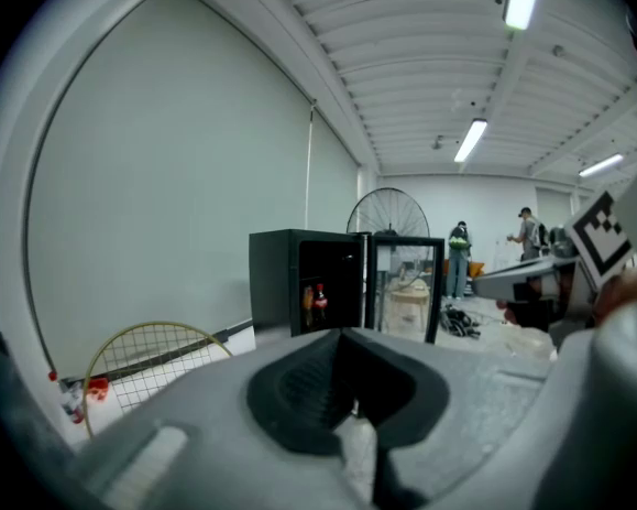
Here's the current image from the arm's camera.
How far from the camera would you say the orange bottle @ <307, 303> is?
The orange bottle @ <307, 303> sits about 84.6 cm away.
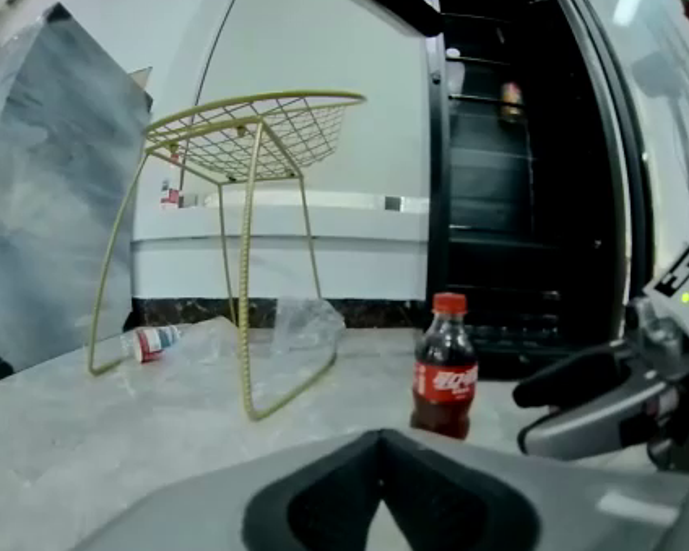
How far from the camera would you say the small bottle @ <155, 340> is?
The small bottle @ <155, 340> sits about 43.8 cm away.
